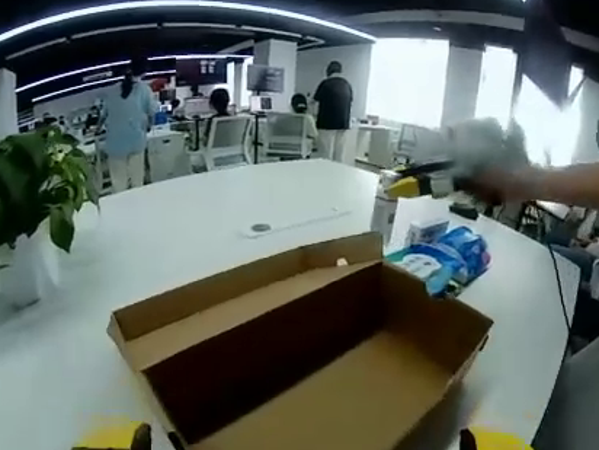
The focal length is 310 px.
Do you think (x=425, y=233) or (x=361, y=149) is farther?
(x=361, y=149)

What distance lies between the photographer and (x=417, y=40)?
13.961 feet

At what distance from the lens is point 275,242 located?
1.925 ft

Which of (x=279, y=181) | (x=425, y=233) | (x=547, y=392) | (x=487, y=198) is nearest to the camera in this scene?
(x=547, y=392)

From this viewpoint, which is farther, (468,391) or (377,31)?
(377,31)

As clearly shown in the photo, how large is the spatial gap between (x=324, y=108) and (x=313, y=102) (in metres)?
0.166

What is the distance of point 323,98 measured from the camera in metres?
3.374

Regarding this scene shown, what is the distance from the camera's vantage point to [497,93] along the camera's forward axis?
11.397 ft

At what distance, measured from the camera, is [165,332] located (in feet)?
0.987

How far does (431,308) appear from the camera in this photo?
311 mm

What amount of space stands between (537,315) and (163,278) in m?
0.647

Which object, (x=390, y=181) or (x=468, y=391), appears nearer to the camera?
(x=468, y=391)

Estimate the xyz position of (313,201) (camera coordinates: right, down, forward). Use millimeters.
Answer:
(37, -63, 827)

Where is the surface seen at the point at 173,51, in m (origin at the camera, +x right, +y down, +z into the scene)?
(-2.597, -3.809, 5.378)

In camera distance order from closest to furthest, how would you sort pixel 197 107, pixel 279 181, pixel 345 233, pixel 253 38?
pixel 345 233 → pixel 279 181 → pixel 197 107 → pixel 253 38

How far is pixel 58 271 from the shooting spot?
46.8 cm

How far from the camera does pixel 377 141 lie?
455.8 cm

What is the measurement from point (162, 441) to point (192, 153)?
2.809 m

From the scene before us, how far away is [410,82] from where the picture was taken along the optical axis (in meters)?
4.495

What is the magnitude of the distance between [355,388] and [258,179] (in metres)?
0.827

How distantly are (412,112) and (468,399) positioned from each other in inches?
197.63

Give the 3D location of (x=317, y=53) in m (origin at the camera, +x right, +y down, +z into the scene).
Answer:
(0.347, -3.674, 5.761)

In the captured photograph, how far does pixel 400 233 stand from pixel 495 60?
457.2cm
